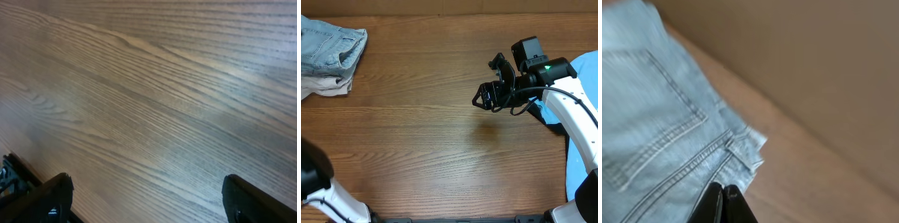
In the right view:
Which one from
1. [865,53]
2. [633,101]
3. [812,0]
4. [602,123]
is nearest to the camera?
[602,123]

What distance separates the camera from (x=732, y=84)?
0.421m

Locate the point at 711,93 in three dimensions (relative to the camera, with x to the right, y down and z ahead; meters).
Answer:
(-0.052, -0.024, 0.315)

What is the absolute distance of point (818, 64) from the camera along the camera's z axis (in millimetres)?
364

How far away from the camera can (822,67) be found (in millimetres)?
365

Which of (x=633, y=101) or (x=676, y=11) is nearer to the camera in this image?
(x=633, y=101)

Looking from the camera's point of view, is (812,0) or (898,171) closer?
(812,0)

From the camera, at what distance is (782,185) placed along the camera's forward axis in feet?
1.365

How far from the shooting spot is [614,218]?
0.746ft

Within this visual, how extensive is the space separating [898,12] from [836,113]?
19.5 cm

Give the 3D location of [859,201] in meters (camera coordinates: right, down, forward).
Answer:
(0.212, 0.176, 0.501)

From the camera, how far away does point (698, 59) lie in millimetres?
399

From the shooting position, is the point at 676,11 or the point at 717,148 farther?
the point at 676,11

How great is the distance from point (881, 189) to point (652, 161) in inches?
19.45

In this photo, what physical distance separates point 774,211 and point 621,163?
0.839ft

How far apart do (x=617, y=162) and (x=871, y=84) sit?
1.108 feet

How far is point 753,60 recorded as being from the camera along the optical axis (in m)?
0.407

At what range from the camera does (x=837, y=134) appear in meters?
0.479

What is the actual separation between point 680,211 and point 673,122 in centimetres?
9.7

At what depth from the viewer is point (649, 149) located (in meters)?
0.254

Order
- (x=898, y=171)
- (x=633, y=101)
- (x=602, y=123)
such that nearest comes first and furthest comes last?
(x=602, y=123), (x=633, y=101), (x=898, y=171)

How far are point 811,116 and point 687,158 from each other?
0.877ft

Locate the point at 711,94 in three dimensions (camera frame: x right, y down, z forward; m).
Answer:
(-0.051, -0.023, 0.316)
